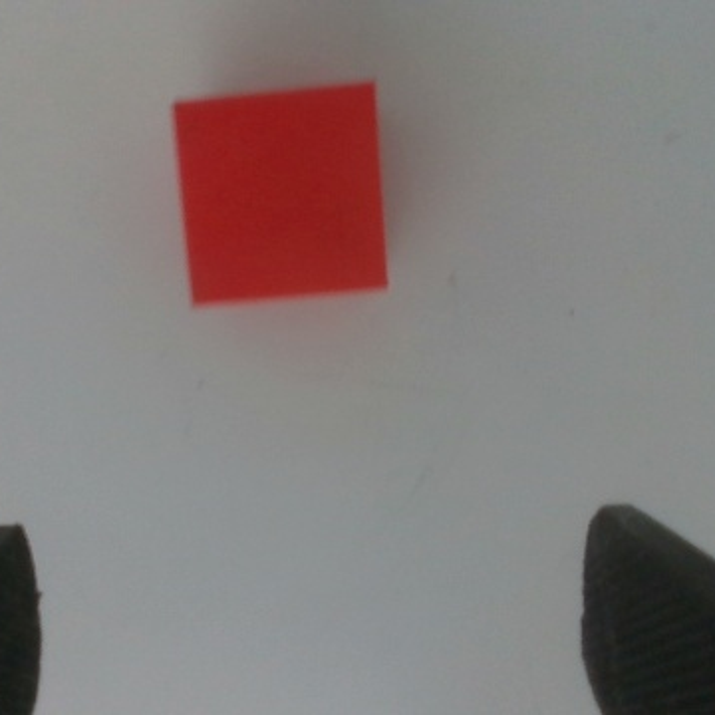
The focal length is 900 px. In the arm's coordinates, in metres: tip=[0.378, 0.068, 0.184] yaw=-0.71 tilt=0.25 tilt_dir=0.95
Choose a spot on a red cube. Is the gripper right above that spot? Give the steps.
Red cube: at (277, 149)
Spot straight below the gripper: (315, 398)
Gap right in the image ~ -0.008 m
Gap up in the image ~ 0.069 m
Image right, in the arm's axes = (cos(yaw), sin(yaw)) = (cos(-0.71), sin(-0.71)) = (0.758, -0.652)
Image up, in the arm's axes = (-sin(yaw), cos(yaw)) = (0.652, 0.758)
Move = gap right * image right + gap up * image up = -0.008 * (0.758, -0.652) + 0.069 * (0.652, 0.758) = (0.039, 0.058) m
Target = tip + move = (0.378, 0.068) + (0.039, 0.058) = (0.417, 0.126) m
Distance to move = sqrt(0.039**2 + 0.058**2) = 0.070 m
Lined up (within 0.02 m)? 0.070 >= 0.02, so no
